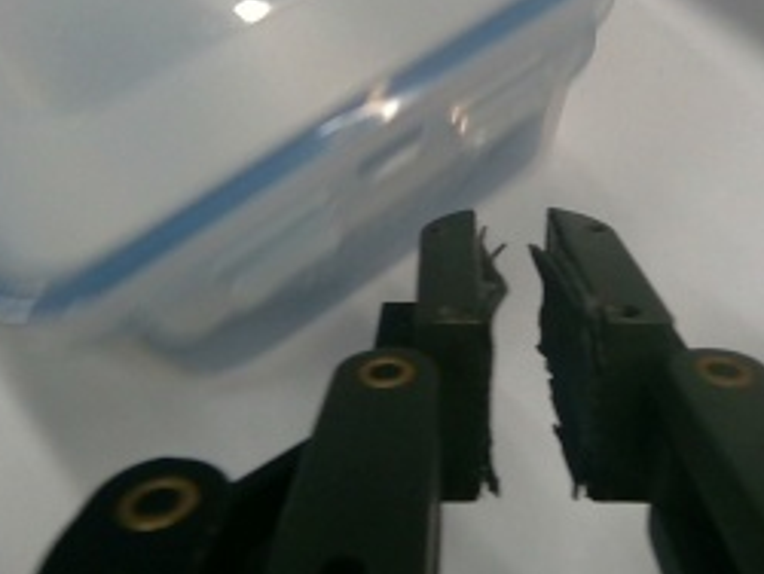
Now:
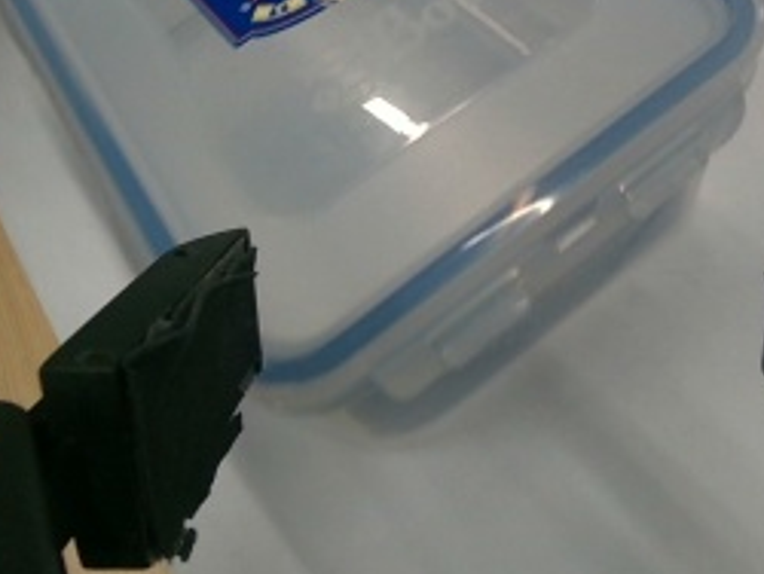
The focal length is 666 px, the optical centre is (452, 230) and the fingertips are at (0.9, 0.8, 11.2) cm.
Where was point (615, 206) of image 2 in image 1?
[444, 135]
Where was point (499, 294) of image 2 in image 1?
[304, 223]
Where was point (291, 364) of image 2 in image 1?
[49, 289]
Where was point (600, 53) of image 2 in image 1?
out of view
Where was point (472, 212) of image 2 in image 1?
[279, 126]
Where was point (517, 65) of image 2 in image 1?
out of view
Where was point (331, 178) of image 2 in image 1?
[121, 74]
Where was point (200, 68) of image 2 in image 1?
out of view
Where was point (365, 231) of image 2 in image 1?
[153, 139]
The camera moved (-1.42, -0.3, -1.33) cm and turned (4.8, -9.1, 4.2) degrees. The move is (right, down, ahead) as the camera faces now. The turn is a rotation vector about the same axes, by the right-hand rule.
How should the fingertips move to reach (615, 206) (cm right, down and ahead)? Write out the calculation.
Same point in image 1: (444, 135)
Lens distortion: small
Without the rotation = (444, 135) rotated by (-4.8, 9.1, -4.2) degrees = (545, 188)
Disparity in x = 545 − 615 = -70 px
Pixels from centre = 545 − 452 = 93 px
Depth = (focal length × move right − pixels from centre × move ahead) / disparity = (666 × (-1.42) − 93 × (-1.33)) / (-70) = (-945.72 − (-123.69)) / (-70) = -822.03 / (-70) = 11.7 cm
Right of the camera = (x − centre x) × depth / focal length = (615 − 452) × 11.7 / 666 = 2.9 cm
Down from the camera = (y − centre y) × depth / focal length = (206 − 230) × 11.7 / 666 = -0.4 cm
From the fingertips = (right, down, depth) − fingertips = (2.9, -0.4, 11.7) − (0.9, 0.8, 11.2) = (2.0, -1.2, 0.5) cm
Between the fingers? maybe
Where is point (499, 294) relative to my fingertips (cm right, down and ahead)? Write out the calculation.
Same point in image 1: (304, 223)
Lens distortion: small
Without the rotation = (304, 223) rotated by (-4.8, 9.1, -4.2) degrees = (414, 285)
Disparity in x = 414 − 499 = -85 px
Pixels from centre = 414 − 452 = -38 px
Depth = (focal length × move right − pixels from centre × move ahead) / disparity = (666 × (-1.42) − (-38) × (-1.33)) / (-85) = (-945.72 − 50.54) / (-85) = -996.26 / (-85) = 11.7 cm
Right of the camera = (x − centre x) × depth / focal length = (499 − 452) × 11.7 / 666 = 0.8 cm
Down from the camera = (y − centre y) × depth / focal length = (294 − 230) × 11.7 / 666 = 1.1 cm
From the fingertips = (right, down, depth) − fingertips = (0.8, 1.1, 11.7) − (0.9, 0.8, 11.2) = (-0.1, 0.3, 0.5) cm
Between the fingers? yes
